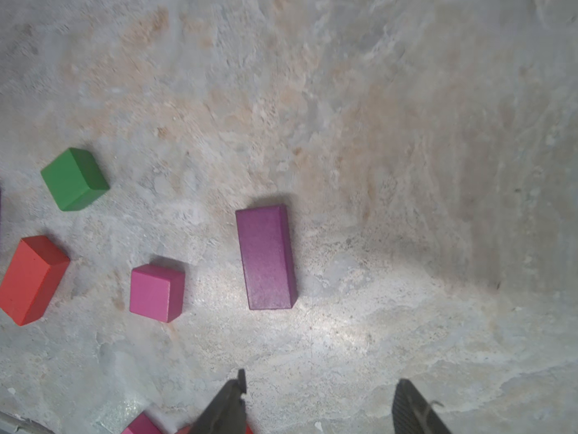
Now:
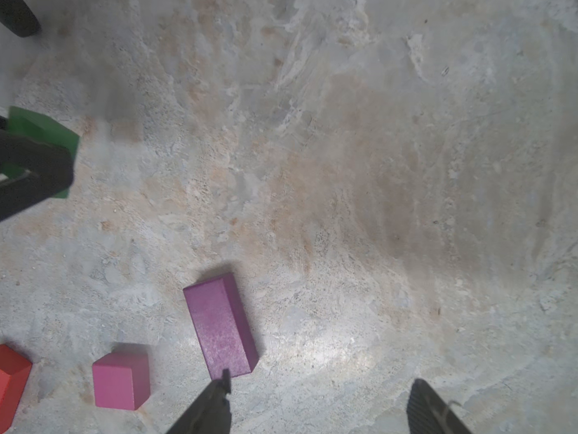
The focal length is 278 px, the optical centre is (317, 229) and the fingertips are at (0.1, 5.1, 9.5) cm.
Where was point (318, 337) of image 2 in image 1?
[363, 288]
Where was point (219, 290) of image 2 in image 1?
[272, 221]
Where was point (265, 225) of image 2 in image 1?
[330, 161]
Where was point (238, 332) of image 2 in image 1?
[284, 266]
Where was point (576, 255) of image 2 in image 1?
out of view
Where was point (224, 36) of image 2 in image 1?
out of view
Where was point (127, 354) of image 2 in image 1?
[164, 268]
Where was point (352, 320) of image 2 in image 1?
[403, 278]
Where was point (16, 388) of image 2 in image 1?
[52, 281]
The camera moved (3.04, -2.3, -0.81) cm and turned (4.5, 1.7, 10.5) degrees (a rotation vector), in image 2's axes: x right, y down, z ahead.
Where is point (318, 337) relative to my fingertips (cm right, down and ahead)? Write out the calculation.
In image 1: (363, 288)
Lens distortion: small
With the camera's turn undone = (363, 288) rotated by (-4.5, -1.7, -10.5) degrees = (367, 302)
Parallax in x = 367 - 318 = 49 px
Pixels from centre = 367 - 317 = 50 px
Depth = (focal length * move right - pixels from centre * move ahead) / parallax = (278 * 3.04 - 50 * (-0.81)) / 49 = (845.12 - (-40.5)) / 49 = 885.62 / 49 = 18.1 cm
Right of the camera ≈ 0.0 cm
Down from the camera ≈ 6.5 cm
From the fingertips = (right, down, depth) - fingertips = (0.0, 6.5, 18.1) - (0.1, 5.1, 9.5) = (-0.1, 1.4, 8.6) cm
Between the fingers? no
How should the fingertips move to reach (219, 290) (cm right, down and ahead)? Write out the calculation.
In image 1: (272, 221)
Lens distortion: small
With the camera's turn undone = (272, 221) rotated by (-4.5, -1.7, -10.5) degrees = (265, 252)
Parallax in x = 265 - 219 = 46 px
Pixels from centre = 265 - 317 = -52 px
Depth = (focal length * move right - pixels from centre * move ahead) / parallax = (278 * 3.04 - (-52) * (-0.81)) / 46 = (845.12 - 42.12) / 46 = 803 / 46 = 17.5 cm
Right of the camera ≈ -6.2 cm
Down from the camera ≈ 3.6 cm
From the fingertips = (right, down, depth) - fingertips = (-6.2, 3.6, 17.5) - (0.1, 5.1, 9.5) = (-6.3, -1.5, 8.0) cm
Between the fingers? no
